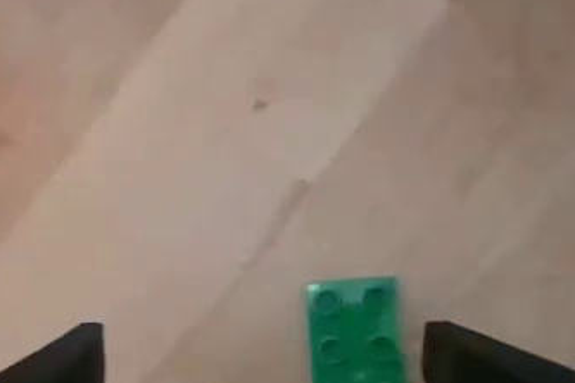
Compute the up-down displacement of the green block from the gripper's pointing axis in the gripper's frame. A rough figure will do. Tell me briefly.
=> Shift 5 centimetres down to line up.
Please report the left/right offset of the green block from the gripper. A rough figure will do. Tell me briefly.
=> Best guess: 4 centimetres to the right.
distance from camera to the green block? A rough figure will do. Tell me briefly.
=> The green block sits about 19 centimetres away.
